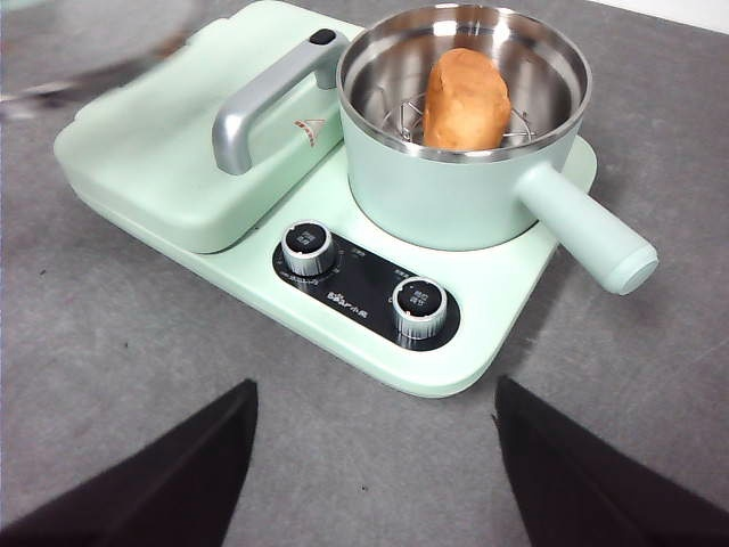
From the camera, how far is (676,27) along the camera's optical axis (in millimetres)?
598

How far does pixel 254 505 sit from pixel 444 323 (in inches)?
6.22

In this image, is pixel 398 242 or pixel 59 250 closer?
pixel 398 242

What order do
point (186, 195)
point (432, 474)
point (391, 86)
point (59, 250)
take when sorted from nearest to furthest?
point (432, 474)
point (186, 195)
point (391, 86)
point (59, 250)

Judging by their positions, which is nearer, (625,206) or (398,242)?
(398,242)

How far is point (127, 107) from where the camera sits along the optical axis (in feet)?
1.311

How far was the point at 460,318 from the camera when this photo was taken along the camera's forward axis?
31.7 centimetres

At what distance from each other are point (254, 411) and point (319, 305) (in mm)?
206

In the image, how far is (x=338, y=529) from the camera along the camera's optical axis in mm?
300

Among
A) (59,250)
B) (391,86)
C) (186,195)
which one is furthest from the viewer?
(59,250)

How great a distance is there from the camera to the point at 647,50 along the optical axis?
0.572 m

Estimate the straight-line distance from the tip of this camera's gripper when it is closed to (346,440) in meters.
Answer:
0.223

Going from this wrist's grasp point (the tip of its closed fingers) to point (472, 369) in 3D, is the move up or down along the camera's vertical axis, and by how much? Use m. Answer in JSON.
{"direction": "down", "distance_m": 0.027}

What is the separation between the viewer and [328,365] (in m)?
0.362

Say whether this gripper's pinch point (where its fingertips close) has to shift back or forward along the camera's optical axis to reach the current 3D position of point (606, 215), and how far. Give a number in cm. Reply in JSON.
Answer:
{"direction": "forward", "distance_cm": 15.2}

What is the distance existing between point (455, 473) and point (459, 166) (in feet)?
0.607

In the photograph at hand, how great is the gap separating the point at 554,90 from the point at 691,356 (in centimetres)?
20.5

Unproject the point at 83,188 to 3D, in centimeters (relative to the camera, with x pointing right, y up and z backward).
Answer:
(-21.4, 6.1, -38.1)

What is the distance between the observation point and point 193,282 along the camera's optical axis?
0.409 metres

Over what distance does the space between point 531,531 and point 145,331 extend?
346mm

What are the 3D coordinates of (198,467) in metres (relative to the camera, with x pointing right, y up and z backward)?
(-0.031, -0.035, -0.091)

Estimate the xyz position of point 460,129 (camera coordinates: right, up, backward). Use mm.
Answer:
(53, 87, -314)

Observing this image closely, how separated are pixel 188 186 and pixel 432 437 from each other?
231 mm

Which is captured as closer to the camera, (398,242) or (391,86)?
(398,242)

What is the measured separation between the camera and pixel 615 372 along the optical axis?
1.154 ft

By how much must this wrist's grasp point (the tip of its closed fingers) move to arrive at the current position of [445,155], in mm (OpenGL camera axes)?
(39, 94, -160)

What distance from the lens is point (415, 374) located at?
298 millimetres
